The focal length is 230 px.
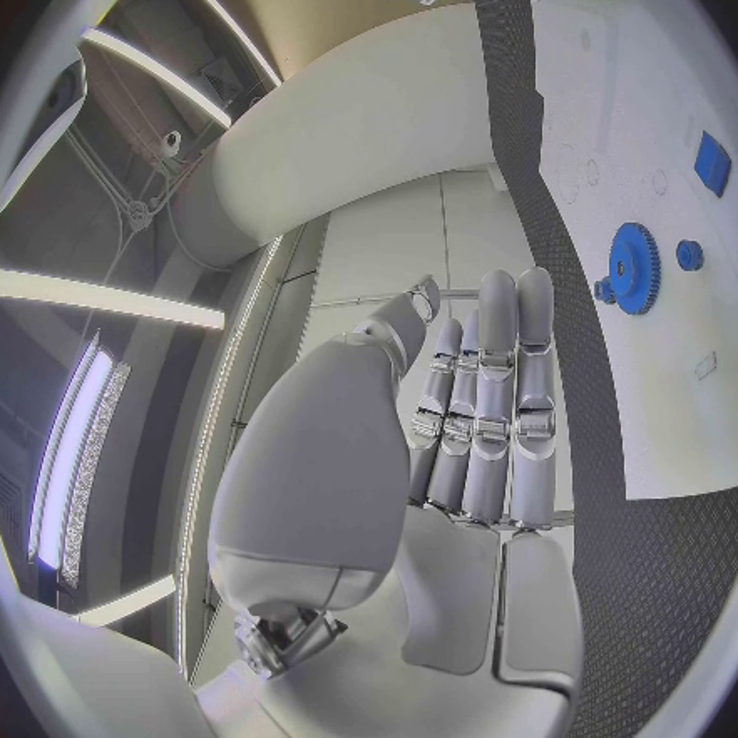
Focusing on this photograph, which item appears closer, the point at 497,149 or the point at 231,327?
the point at 497,149

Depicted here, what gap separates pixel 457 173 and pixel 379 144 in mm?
832

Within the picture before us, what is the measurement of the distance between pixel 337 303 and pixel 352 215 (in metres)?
0.816

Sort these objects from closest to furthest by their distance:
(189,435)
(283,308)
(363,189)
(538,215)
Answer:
(538,215) → (189,435) → (363,189) → (283,308)

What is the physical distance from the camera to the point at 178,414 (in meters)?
1.147

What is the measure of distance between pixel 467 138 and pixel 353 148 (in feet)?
2.219

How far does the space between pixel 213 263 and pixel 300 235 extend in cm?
92.1

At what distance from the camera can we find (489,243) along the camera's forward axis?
1147 millimetres

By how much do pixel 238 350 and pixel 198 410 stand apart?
56.0 cm

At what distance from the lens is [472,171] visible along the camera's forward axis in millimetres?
1487

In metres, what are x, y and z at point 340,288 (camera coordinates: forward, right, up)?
(1.396, -0.180, 0.404)

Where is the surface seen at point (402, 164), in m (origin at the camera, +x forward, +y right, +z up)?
(1.201, 0.196, 1.023)

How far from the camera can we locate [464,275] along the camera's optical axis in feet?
3.677

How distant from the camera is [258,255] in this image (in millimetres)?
1760

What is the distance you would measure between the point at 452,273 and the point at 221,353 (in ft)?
4.795

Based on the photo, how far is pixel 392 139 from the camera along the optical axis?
3.502 ft

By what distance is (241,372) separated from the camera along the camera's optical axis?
5.190 feet

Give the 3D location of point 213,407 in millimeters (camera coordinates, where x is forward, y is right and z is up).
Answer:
(1296, -1024, -197)

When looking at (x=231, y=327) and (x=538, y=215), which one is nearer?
(x=538, y=215)

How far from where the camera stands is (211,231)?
143.8cm

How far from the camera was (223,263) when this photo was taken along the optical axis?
1.739m

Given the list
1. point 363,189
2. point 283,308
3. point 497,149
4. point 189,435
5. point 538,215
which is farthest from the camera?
point 283,308

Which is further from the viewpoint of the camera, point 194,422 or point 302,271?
point 302,271
